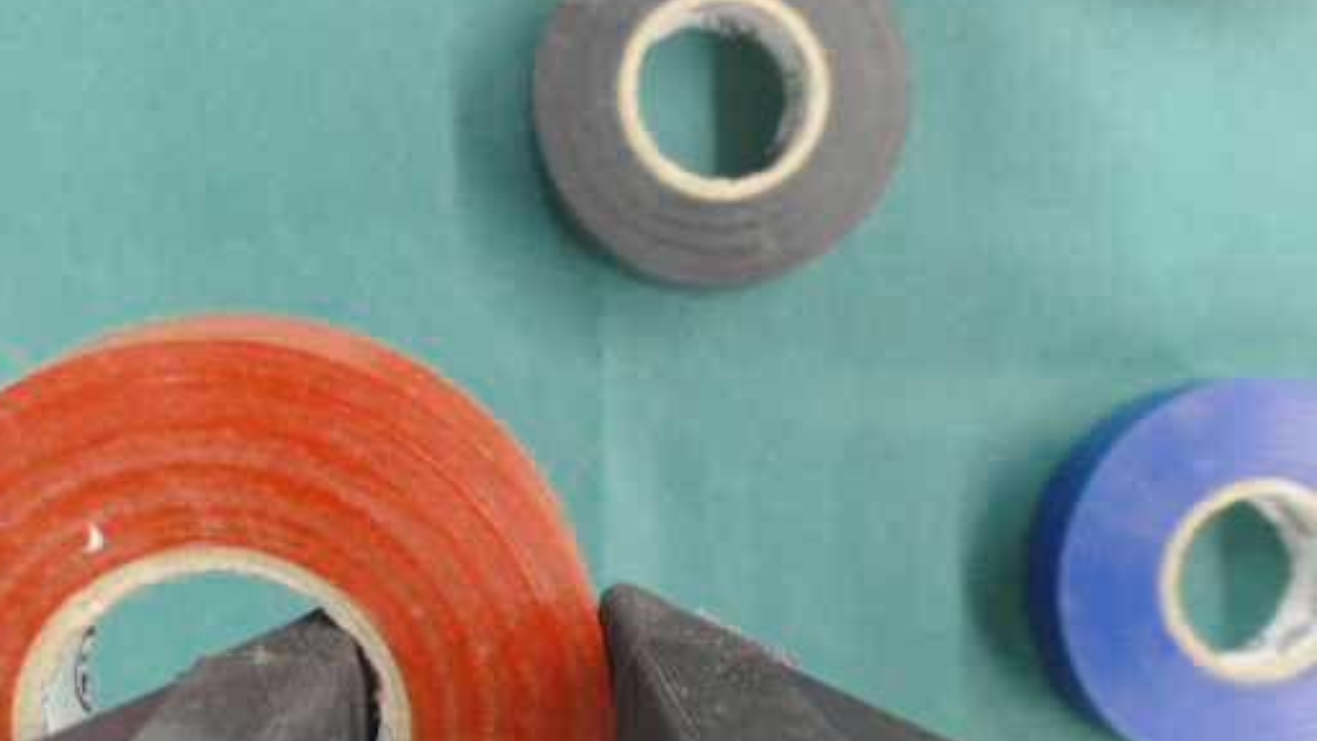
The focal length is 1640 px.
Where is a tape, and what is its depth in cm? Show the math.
Pixel: (685, 225)
Edge pixels: (538, 126), (906, 126)
Span in pixels = 906 - 538 = 368 px
Actual span ~ 6.6 cm
Distance = focal length * actual span / span in pixels = 1640 * 6.6 / 368 = 29.4 cm
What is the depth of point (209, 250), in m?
0.30
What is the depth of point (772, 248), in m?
0.29
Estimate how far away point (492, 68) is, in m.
0.30
